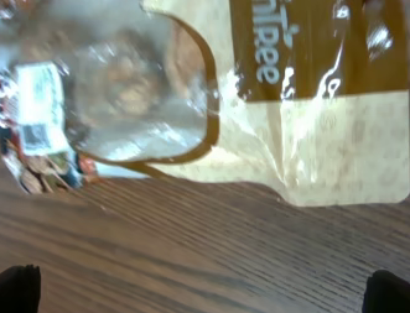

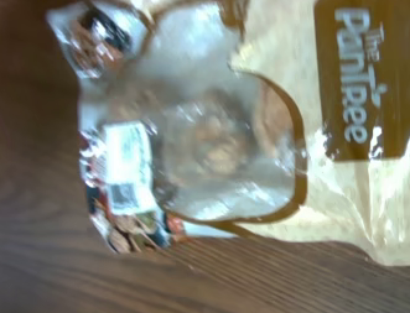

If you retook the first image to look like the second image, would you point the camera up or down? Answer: up
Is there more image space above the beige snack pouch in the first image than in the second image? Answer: no
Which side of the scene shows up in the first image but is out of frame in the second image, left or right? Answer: right
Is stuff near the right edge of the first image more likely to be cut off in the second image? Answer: yes
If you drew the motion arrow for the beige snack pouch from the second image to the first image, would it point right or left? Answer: left
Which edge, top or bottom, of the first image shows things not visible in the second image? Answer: bottom
